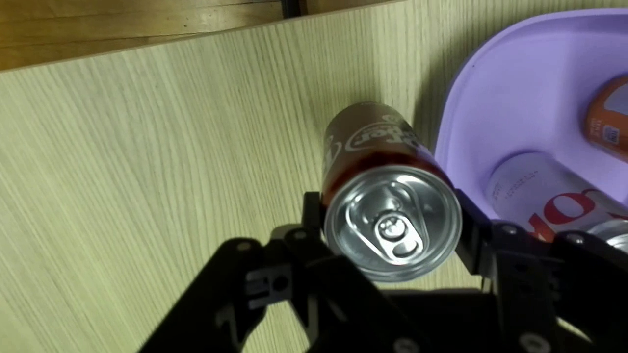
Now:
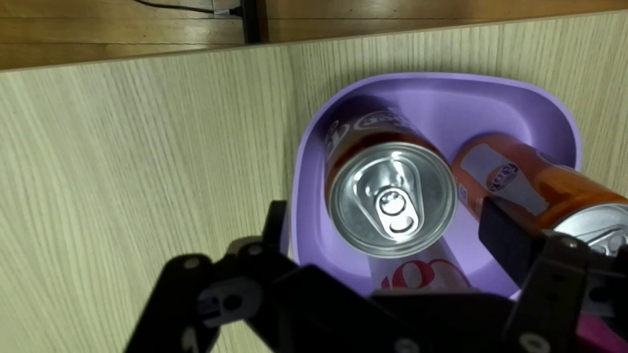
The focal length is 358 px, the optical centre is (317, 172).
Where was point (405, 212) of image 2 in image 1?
moved
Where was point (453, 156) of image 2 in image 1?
[588, 101]
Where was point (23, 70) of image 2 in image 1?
[166, 43]
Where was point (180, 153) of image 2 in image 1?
[312, 116]
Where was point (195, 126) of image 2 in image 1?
[328, 87]
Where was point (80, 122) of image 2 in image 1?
[218, 92]
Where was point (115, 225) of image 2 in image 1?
[245, 193]
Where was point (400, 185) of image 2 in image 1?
moved
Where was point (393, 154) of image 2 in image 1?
moved
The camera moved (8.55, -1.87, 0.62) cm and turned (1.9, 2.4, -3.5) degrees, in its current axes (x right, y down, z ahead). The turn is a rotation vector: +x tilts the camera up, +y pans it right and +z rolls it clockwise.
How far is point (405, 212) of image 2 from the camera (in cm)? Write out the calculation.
Same point in image 1: it moved, so can't triangulate
Estimated depth ≈ 15.5 cm
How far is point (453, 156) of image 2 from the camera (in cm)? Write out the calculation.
Same point in image 1: (588, 101)
Lens distortion: small
Without the rotation = (588, 101) rotated by (-1.9, -2.4, 3.5) degrees = (567, 131)
Shift in x = 567 − 453 = 114 px
Pixels from centre = 567 − 317 = 250 px
Depth = (focal length × move right − pixels from centre × move ahead) / shift = (358 × 8.55 − 250 × 0.62) / 114 = (3060.9 − 155) / 114 = 2905.9 / 114 = 25.5 cm
